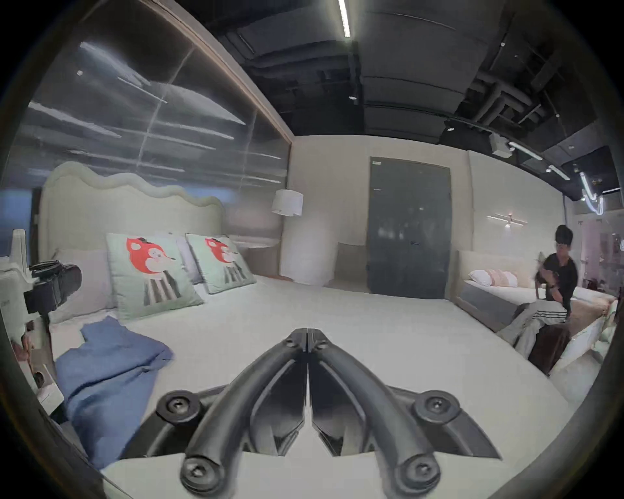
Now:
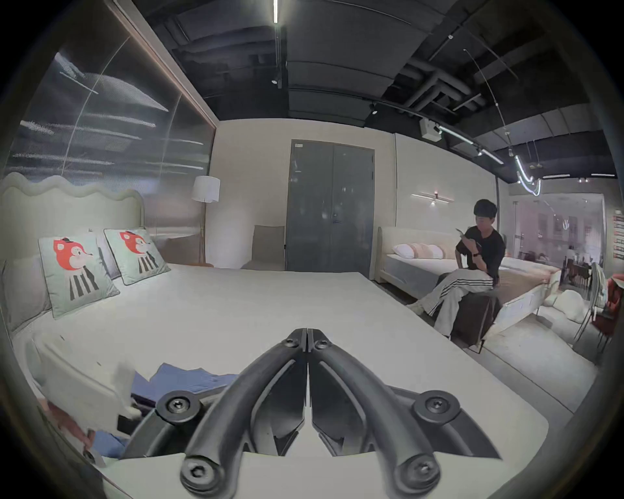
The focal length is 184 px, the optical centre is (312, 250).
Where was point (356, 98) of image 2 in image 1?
[431, 115]
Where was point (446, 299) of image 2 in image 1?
[525, 331]
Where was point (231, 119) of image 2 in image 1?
[307, 134]
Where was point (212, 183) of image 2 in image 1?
[293, 197]
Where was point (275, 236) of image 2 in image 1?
[357, 255]
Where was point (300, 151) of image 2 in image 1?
[378, 168]
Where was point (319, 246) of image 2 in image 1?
[396, 267]
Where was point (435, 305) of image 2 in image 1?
[515, 336]
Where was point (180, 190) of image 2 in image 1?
[260, 202]
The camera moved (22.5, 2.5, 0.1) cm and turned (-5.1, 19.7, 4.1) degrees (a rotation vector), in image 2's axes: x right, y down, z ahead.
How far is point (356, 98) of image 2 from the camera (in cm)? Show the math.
Same point in image 1: (431, 115)
Lens distortion: too large to triangulate
Depth by eye ≈ 201.9 cm
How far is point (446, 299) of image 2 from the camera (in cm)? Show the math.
Same point in image 1: (525, 331)
Lens distortion: too large to triangulate
Depth by eye ≈ 111.5 cm
